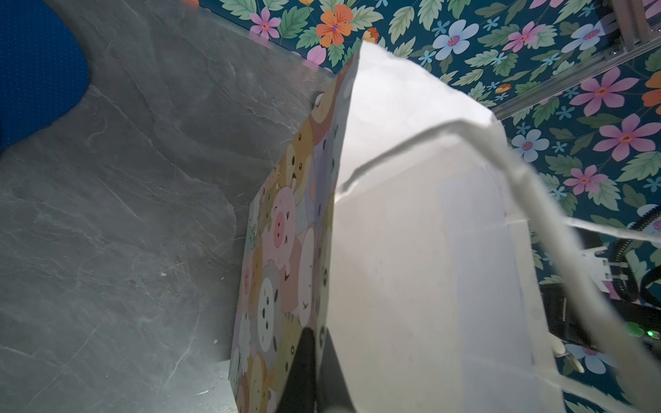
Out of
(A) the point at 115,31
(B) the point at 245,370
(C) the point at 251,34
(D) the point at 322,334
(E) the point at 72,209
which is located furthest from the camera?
(C) the point at 251,34

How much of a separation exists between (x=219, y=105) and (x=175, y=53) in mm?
92

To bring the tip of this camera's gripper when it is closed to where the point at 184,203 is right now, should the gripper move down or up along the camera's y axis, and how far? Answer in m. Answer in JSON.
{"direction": "up", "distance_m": 0.057}

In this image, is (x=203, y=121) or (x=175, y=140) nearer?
(x=175, y=140)

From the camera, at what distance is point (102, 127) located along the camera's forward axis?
0.938 feet

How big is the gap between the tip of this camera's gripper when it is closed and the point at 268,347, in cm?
6.7

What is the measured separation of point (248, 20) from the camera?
440mm

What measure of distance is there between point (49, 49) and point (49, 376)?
12.74 inches

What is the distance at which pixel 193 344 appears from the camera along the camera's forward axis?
0.286m

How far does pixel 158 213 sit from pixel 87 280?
0.095 metres

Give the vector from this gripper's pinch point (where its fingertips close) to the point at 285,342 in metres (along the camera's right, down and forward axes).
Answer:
(-0.016, 0.013, 0.023)

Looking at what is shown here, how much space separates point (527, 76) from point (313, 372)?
0.873 metres

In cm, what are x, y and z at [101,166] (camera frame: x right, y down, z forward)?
(-26.1, -4.7, 27.7)

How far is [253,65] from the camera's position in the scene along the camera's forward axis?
42.6 centimetres

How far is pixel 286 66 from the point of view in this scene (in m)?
0.468

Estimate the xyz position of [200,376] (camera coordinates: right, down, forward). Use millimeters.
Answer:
(-144, 193, 283)

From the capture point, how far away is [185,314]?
0.289 m

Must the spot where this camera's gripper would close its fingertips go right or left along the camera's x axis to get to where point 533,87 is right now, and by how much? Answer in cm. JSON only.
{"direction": "right", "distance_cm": 61.3}

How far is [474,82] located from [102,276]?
2.809 ft

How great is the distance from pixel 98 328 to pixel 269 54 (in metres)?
0.474

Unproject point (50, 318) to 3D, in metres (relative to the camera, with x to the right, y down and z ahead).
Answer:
(-0.269, 0.103, 0.230)

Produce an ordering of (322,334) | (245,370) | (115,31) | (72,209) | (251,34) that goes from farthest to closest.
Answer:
(251,34) → (115,31) → (72,209) → (245,370) → (322,334)

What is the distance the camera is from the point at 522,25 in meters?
0.486

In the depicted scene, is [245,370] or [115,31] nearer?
[245,370]

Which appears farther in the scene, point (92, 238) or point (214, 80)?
point (214, 80)

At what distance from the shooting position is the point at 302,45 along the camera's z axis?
49.6 cm

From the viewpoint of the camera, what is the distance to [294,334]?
10.7 centimetres
